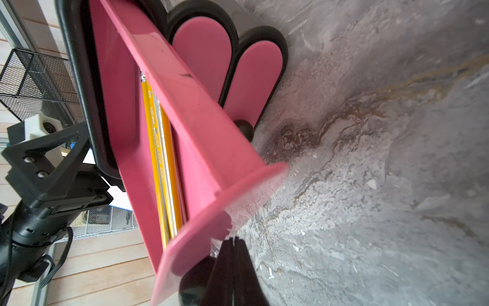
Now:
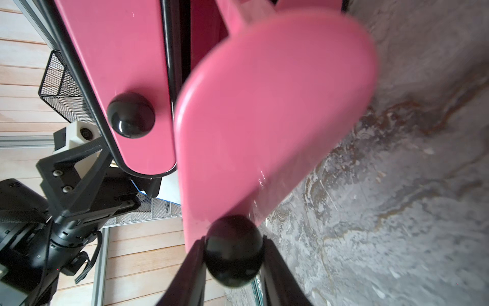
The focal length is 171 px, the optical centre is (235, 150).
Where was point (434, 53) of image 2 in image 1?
[315, 104]
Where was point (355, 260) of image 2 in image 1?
[284, 231]
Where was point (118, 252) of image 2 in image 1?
[65, 271]
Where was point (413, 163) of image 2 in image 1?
[309, 163]
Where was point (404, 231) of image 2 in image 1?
[306, 204]
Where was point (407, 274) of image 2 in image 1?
[308, 230]
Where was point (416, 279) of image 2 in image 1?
[311, 232]
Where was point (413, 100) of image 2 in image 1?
[308, 127]
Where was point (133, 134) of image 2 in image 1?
moved
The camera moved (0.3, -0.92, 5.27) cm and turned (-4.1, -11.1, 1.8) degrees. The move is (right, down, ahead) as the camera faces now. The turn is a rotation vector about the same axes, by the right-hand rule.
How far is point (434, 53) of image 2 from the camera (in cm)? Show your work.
Match in image 1: (315, 104)
Lens distortion: small, but non-square pixels can throw off triangulation
Depth by eye ≈ 8.3 cm
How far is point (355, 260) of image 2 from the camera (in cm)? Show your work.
Match in image 1: (284, 231)
Lens distortion: small, but non-square pixels can throw off triangulation
Depth by eye ≈ 12.9 cm
